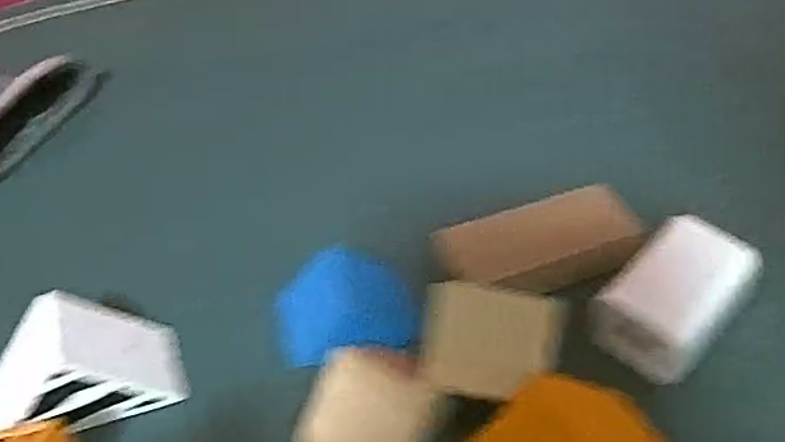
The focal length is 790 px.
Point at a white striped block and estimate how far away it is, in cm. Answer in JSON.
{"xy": [89, 360], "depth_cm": 20.8}
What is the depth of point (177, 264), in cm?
26.7
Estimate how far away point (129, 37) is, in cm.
41.7
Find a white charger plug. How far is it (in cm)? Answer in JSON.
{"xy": [678, 295], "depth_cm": 19.8}
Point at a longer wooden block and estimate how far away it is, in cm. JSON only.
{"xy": [539, 236], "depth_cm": 23.2}
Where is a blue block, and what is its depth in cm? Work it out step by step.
Pixel: (345, 301)
Endpoints: (275, 316), (412, 292)
Size in the image = √((412 − 275)² + (316 − 292)²) = 139 px
Physical size ≈ 4.1 cm
Distance from the camera = focal length × physical size / size in the image = 790 × 4.1 / 139 = 23.3 cm
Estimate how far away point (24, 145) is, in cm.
33.3
